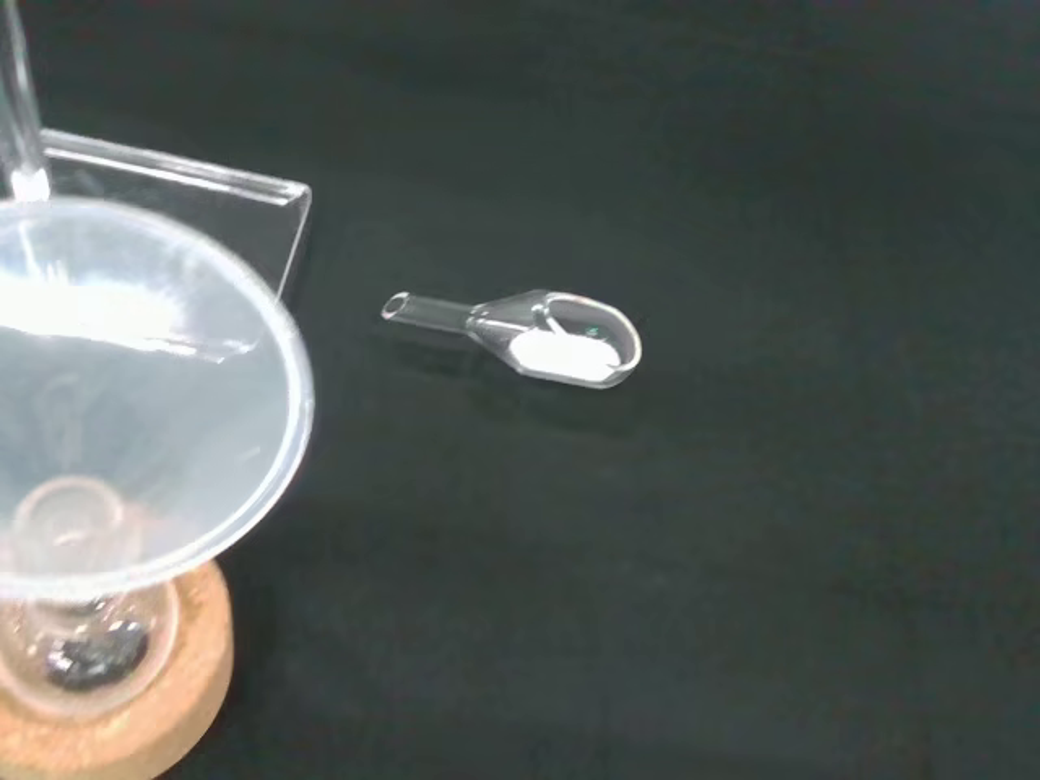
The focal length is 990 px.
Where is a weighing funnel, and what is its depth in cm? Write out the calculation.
Location: (551, 337)
Edge pixels: (386, 304), (641, 352)
Size in pixels = √((641 − 386)² + (352 − 304)²) = 259 px
Physical size ≈ 11.0 cm
Distance from the camera = focal length × physical size / size in pixels = 990 × 11.0 / 259 = 42.0 cm
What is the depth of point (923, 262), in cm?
50.7
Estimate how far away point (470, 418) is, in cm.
39.5
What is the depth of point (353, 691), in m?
0.324
